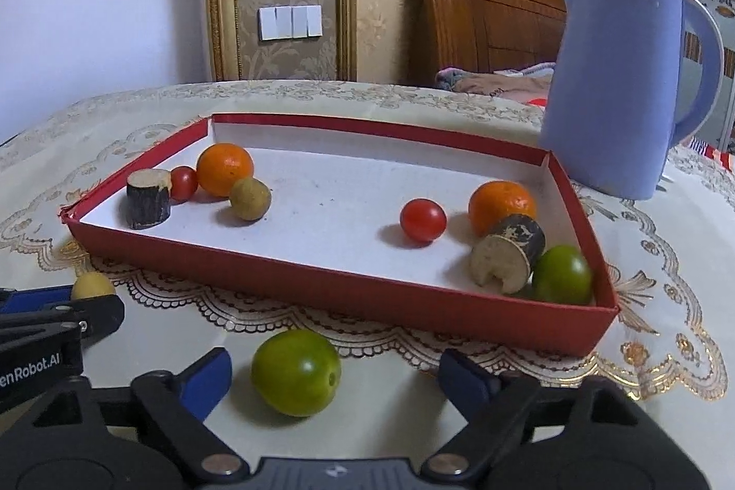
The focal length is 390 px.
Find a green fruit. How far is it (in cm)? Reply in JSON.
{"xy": [295, 369], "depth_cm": 13.4}
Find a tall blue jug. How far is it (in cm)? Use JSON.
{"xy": [609, 125], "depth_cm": 27.9}
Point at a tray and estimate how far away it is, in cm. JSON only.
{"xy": [329, 245], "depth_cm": 23.4}
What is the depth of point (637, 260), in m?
0.22
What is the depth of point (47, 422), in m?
0.06
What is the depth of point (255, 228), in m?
0.25
